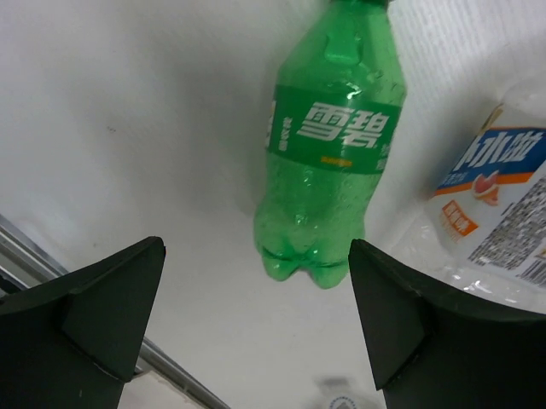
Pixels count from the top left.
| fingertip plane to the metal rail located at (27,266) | 69 mm. |
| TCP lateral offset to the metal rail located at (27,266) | 216 mm to the left. |
